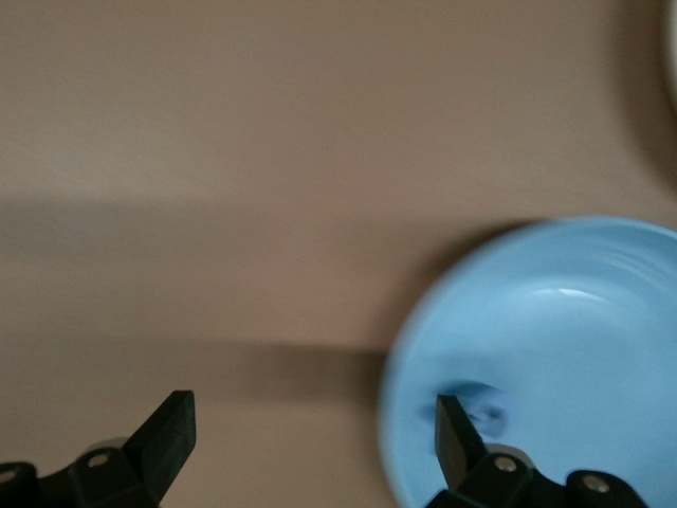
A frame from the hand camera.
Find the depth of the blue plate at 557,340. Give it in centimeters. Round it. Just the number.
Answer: 22
